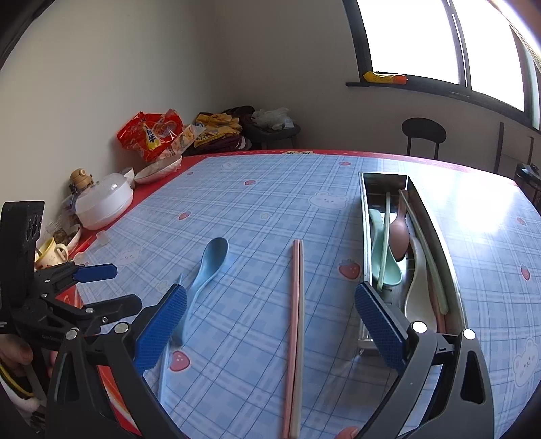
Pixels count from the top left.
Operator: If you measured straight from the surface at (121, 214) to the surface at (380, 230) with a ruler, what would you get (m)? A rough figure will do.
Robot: 0.62 meters
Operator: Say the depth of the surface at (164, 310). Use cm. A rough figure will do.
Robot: 8 centimeters
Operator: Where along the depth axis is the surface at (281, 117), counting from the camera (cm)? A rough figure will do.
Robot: 103 centimeters
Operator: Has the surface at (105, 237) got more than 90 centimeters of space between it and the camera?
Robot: no
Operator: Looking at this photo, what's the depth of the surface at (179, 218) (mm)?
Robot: 393 millimeters
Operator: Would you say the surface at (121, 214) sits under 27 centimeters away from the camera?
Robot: no
